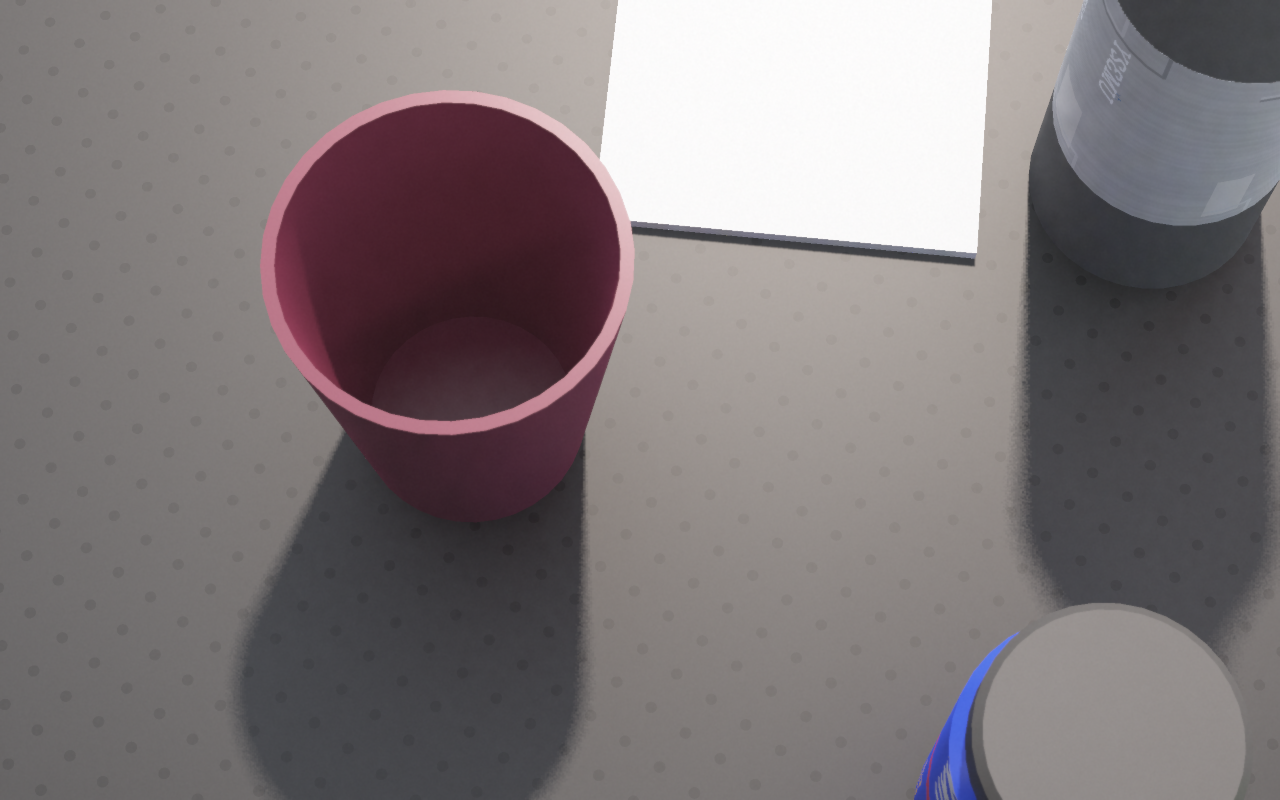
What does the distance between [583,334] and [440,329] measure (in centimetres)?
5.1

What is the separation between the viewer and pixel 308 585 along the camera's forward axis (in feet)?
2.082

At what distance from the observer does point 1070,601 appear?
634 millimetres

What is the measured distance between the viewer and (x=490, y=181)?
596 millimetres

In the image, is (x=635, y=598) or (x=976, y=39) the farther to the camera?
(x=976, y=39)

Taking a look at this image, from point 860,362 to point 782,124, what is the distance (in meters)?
0.068

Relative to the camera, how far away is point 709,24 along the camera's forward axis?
26.93 inches

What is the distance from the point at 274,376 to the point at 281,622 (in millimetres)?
64

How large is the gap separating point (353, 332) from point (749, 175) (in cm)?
11.6

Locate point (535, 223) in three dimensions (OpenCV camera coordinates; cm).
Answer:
(-2.4, -4.1, 60.4)

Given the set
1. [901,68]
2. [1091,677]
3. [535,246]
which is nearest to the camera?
[1091,677]

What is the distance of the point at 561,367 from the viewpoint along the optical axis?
0.650 metres

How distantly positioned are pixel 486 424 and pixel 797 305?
14.1 cm

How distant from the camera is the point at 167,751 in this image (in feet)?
2.035

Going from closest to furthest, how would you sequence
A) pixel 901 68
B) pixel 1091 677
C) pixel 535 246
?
pixel 1091 677 < pixel 535 246 < pixel 901 68

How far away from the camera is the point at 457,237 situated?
62.0cm

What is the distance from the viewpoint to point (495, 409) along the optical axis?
646 mm

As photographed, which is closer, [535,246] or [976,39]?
[535,246]

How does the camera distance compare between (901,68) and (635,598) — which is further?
(901,68)

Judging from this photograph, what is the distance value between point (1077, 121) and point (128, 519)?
25.1 cm

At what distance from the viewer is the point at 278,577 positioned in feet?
2.084

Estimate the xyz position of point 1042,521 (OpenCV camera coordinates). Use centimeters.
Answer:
(10.0, 3.0, 64.1)

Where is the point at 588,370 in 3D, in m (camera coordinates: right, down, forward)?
(-0.011, -0.006, 0.547)
